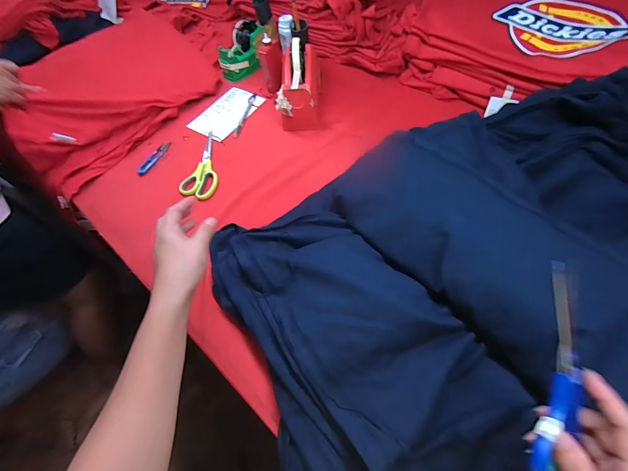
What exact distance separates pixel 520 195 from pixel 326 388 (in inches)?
14.45

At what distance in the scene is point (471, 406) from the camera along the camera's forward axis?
1.164 ft

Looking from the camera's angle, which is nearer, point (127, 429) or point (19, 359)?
point (127, 429)

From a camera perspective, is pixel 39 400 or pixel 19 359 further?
pixel 39 400

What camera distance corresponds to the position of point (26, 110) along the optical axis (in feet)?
2.15

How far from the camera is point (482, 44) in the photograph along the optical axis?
612 mm

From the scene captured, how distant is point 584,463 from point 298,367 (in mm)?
260

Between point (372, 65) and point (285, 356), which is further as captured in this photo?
point (372, 65)

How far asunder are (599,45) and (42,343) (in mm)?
1776

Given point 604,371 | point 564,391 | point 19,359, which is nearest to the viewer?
point 564,391

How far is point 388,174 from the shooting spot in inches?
18.17

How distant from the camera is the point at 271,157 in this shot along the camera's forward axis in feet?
2.12

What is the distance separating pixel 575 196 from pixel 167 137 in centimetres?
76.7

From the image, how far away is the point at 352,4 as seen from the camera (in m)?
0.68

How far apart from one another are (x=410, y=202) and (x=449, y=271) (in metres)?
0.10

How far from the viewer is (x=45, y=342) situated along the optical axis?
1.18m

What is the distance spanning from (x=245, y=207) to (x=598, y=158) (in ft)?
1.88

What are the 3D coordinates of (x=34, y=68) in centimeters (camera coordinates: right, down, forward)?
(-73.9, -44.2, 83.6)

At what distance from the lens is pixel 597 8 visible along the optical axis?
0.57 meters

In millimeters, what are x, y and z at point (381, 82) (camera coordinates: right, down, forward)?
(155, -352, 728)

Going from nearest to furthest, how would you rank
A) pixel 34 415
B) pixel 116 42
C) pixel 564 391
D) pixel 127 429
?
pixel 564 391 < pixel 127 429 < pixel 116 42 < pixel 34 415

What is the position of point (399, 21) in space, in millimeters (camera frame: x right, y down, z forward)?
(179, -447, 663)

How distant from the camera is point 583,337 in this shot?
0.34 metres
